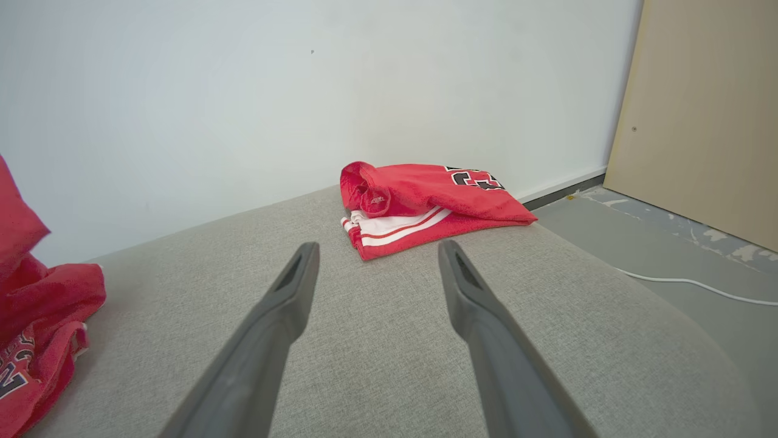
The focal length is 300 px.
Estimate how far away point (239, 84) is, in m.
0.540
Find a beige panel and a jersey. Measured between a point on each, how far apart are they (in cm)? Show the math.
Beige panel: at (705, 115), depth ≈ 74.6 cm
Jersey: at (426, 203), depth ≈ 31.2 cm
Gap across the image ≈ 83.9 cm
Depth gap = 74.6 − 31.2 = 43.4 cm
Total distance = √(gap across the image² + depth gap²) = √(83.9² + 43.4²) = 94.5 cm
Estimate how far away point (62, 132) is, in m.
0.467
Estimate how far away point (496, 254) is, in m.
0.291
